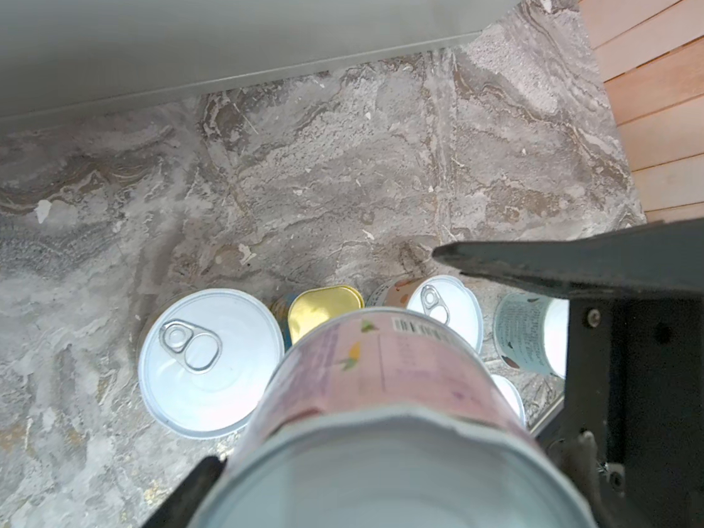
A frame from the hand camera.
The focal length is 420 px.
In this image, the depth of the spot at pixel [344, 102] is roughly 355 mm.
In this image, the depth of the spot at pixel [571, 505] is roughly 72 mm.
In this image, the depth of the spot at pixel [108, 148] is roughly 280 mm.
